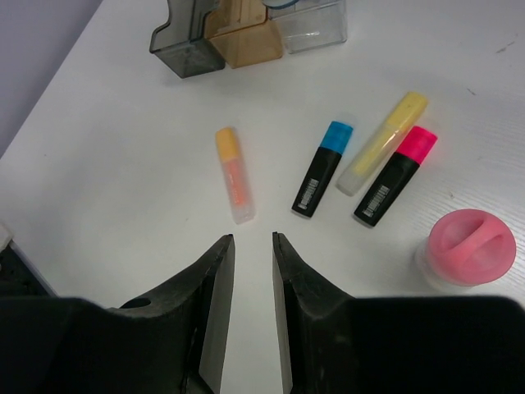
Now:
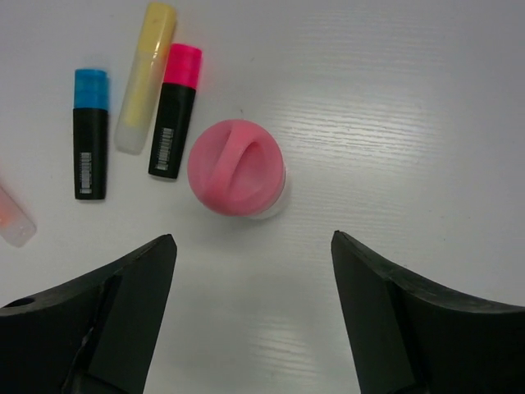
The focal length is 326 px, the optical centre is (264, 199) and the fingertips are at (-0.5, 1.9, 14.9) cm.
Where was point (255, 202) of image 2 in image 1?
[481, 277]
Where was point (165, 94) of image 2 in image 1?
[393, 161]
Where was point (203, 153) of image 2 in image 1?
[449, 227]
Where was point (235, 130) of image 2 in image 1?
[488, 221]
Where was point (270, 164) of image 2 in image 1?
[504, 253]
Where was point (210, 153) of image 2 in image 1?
[457, 229]
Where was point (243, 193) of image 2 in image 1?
[473, 266]
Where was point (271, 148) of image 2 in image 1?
[510, 243]
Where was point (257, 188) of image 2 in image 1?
[487, 267]
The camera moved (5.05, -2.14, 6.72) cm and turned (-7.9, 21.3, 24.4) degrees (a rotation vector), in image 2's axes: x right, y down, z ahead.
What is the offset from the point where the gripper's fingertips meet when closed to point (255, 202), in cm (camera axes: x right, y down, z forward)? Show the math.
Same point in image 1: (481, 277)
Lens distortion: small
Corrected for the turn = (481, 277) rotated by (7.9, -21.3, -24.4) degrees = (339, 166)
Disparity in x = 339 - 255 = 84 px
Pixels from centre = 339 - 264 = 75 px
Depth = (focal length * move right - pixels from centre * move ahead) / disparity = (326 * 5.05 - 75 * 6.72) / 84 = (1646.3 - 504) / 84 = 1142.3 / 84 = 13.6 cm
Right of the camera = (x - centre x) * depth / focal length = (255 - 264) * 13.6 / 326 = -0.4 cm
Down from the camera = (y - centre y) * depth / focal length = (202 - 199) * 13.6 / 326 = 0.1 cm
Offset = (right, down, depth) - fingertips = (-0.4, 0.1, 13.6) - (-0.5, 1.9, 14.9) = (0.1, -1.8, -1.3) cm
If I closed now, would that point be between the fingertips? no
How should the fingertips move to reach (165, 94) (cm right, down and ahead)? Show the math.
Same point in image 1: (393, 161)
Lens distortion: small
Corrected for the turn = (393, 161) rotated by (7.9, -21.3, -24.4) degrees = (236, 95)
Disparity in x = 236 - 165 = 71 px
Pixels from centre = 236 - 264 = -28 px
Depth = (focal length * move right - pixels from centre * move ahead) / disparity = (326 * 5.05 - (-28) * 6.72) / 71 = (1646.3 - (-188.16)) / 71 = 1834.46 / 71 = 25.8 cm
Right of the camera = (x - centre x) * depth / focal length = (165 - 264) * 25.8 / 326 = -7.8 cm
Down from the camera = (y - centre y) * depth / focal length = (94 - 199) * 25.8 / 326 = -8.3 cm
Offset = (right, down, depth) - fingertips = (-7.8, -8.3, 25.8) - (-0.5, 1.9, 14.9) = (-7.3, -10.2, 10.9) cm
If I closed now, would that point be between the fingertips? no
